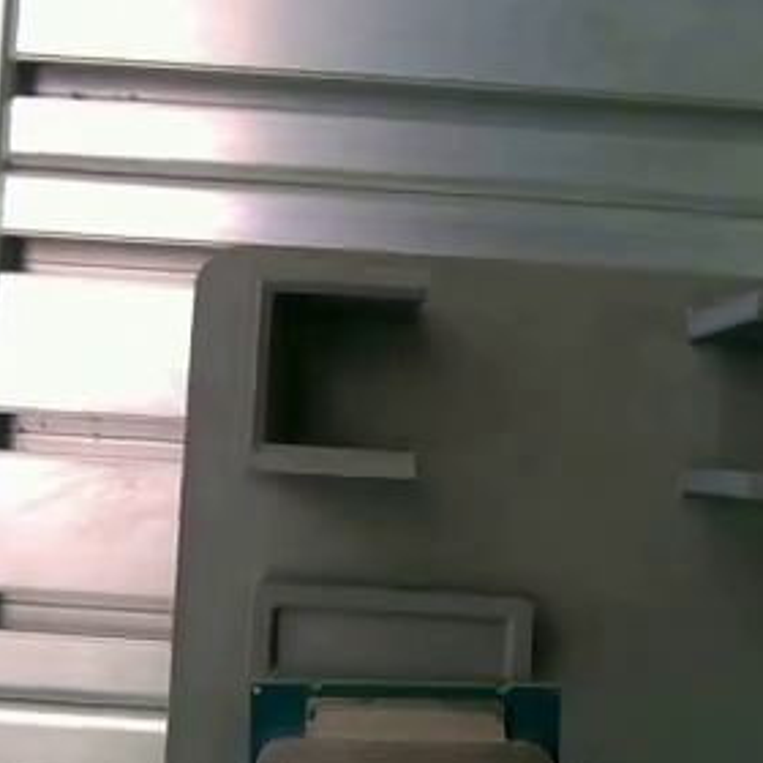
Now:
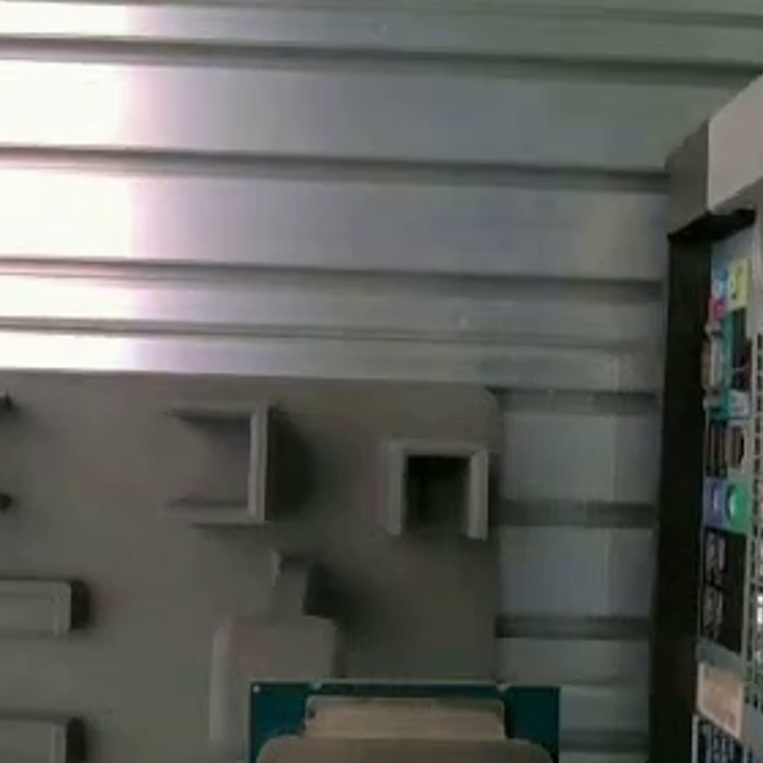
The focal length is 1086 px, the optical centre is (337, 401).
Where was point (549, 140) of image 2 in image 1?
out of view
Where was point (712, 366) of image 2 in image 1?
out of view
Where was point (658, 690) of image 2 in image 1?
out of view
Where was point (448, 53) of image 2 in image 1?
out of view
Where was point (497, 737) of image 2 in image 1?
on the gripper
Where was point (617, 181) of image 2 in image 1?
out of view
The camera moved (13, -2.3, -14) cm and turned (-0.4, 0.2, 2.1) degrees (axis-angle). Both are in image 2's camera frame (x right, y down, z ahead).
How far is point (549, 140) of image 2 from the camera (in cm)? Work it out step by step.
Same point in image 1: out of view, so can't triangulate
Depth ≈ 38.6 cm
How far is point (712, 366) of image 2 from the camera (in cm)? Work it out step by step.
Same point in image 1: out of view, so can't triangulate
Depth ≈ 35.2 cm
